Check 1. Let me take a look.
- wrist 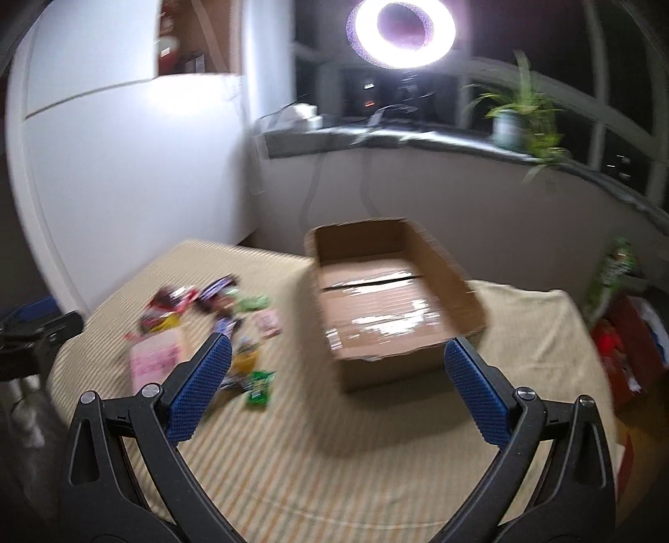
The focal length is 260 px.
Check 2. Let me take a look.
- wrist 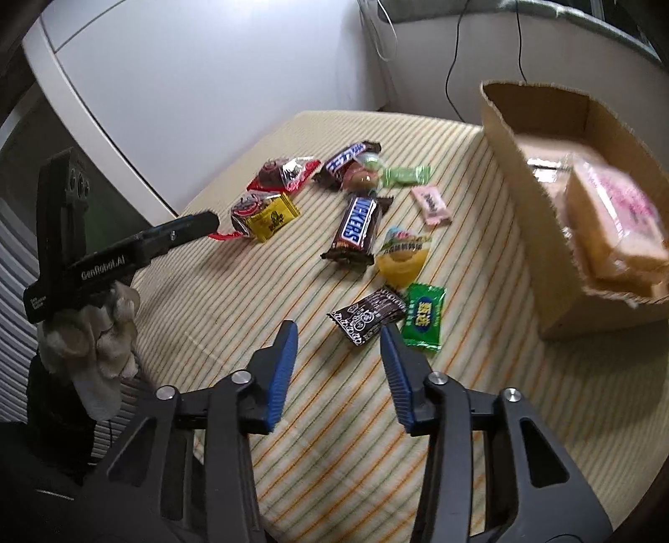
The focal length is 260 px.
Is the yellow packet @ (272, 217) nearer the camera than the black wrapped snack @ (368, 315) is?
No.
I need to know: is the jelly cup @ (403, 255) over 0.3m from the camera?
No.
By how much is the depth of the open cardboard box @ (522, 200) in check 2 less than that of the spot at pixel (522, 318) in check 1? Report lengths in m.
0.153m.
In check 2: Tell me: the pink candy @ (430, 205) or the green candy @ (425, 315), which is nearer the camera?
The green candy.
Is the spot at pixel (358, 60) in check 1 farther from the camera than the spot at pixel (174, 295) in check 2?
Yes.
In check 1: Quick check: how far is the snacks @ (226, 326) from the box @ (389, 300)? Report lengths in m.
0.219m.
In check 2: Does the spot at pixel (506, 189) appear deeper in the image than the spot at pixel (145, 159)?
No.
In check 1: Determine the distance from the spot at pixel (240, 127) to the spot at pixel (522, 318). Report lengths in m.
0.819m.
